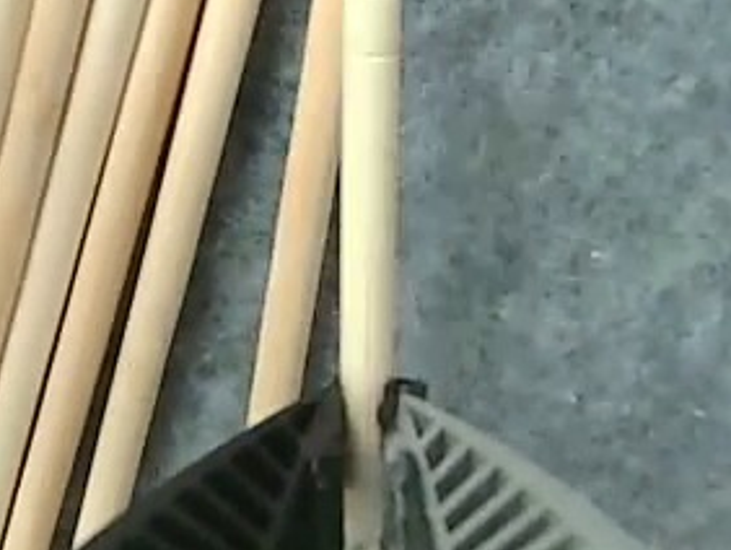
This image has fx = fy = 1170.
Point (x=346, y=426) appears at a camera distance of 128 mm.
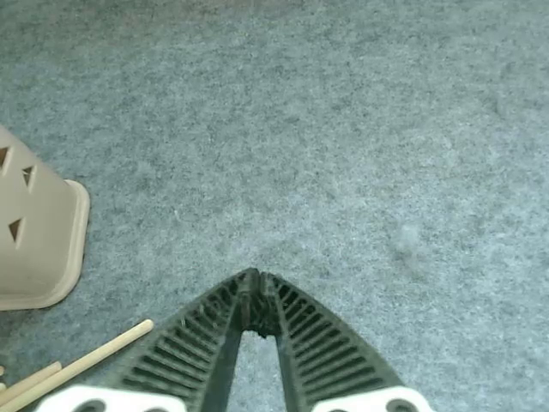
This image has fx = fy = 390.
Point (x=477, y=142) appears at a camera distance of 218 mm.
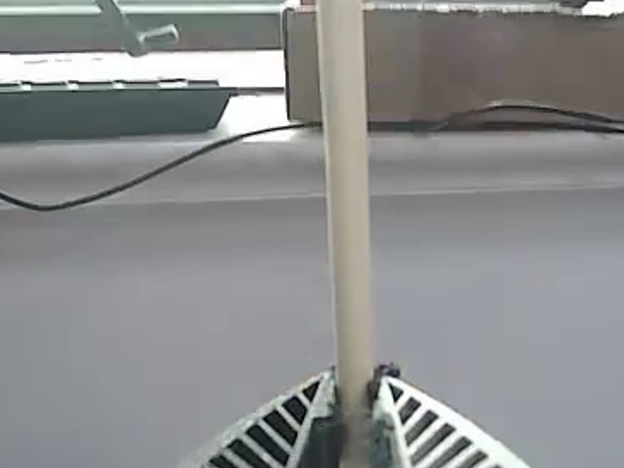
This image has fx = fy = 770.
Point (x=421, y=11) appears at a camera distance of 345 mm.
